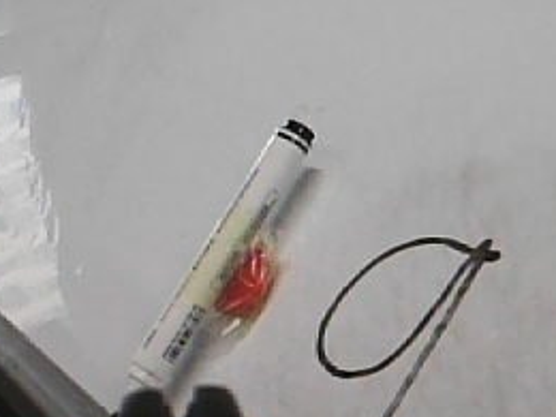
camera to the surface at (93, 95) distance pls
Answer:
59.9 centimetres.
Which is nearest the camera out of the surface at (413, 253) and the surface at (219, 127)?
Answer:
the surface at (413, 253)
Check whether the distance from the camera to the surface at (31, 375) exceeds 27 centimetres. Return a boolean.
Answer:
True
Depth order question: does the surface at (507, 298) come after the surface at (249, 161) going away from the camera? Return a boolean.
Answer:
False
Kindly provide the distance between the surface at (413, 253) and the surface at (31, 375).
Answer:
It's about 20.6 centimetres.
